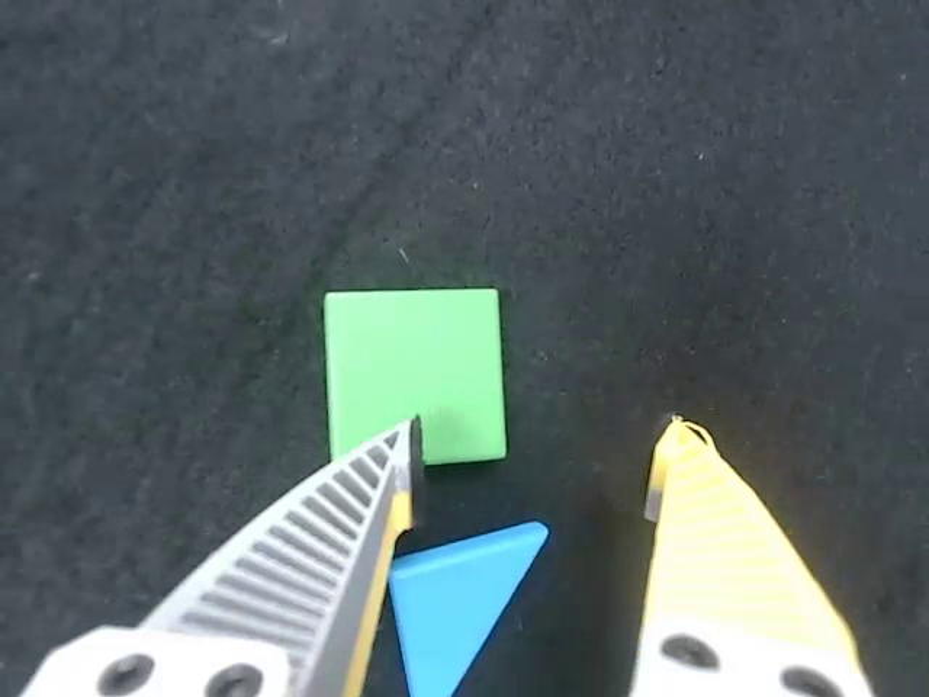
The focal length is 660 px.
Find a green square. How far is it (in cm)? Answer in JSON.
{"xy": [408, 352], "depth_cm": 12.8}
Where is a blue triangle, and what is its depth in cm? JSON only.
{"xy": [453, 588], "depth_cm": 13.1}
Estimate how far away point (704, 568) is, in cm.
9.1
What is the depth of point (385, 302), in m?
0.13
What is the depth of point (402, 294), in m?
0.13
